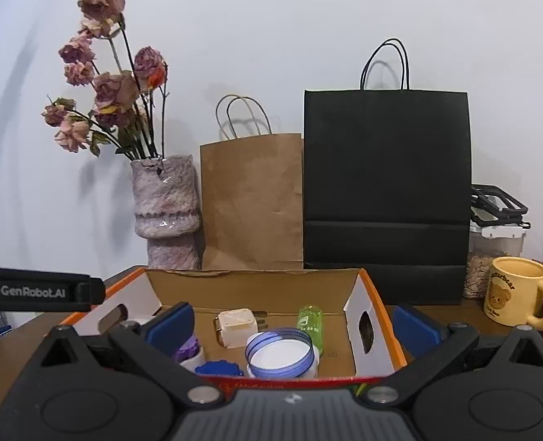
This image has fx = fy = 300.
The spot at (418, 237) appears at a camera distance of 41 cm.
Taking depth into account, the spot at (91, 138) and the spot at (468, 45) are 75 cm apart.
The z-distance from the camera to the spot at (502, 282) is 32 cm.
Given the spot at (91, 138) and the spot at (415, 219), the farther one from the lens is the spot at (91, 138).
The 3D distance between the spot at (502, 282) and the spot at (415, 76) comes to 38 cm.
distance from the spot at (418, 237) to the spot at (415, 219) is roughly 3 cm
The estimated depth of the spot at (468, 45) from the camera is 42 cm.
